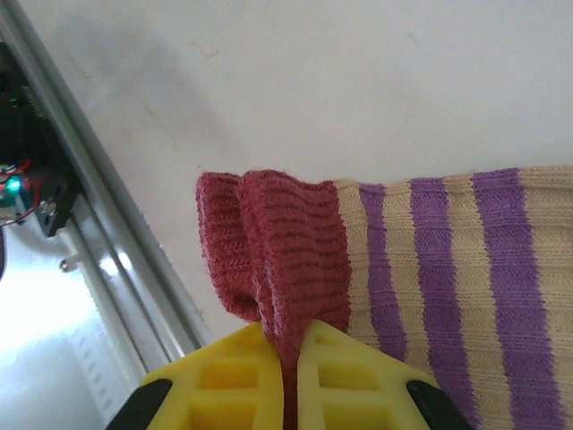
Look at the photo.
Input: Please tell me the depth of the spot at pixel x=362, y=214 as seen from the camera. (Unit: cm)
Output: 11.6 cm
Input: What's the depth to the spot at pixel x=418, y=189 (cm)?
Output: 11.3 cm
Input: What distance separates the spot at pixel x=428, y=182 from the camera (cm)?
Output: 11.3 cm
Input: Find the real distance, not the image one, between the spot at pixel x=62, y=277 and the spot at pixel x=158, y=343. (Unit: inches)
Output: 5.7 in
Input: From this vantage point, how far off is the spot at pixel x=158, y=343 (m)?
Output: 0.213 m
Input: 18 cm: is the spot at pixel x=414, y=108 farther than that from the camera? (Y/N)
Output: N
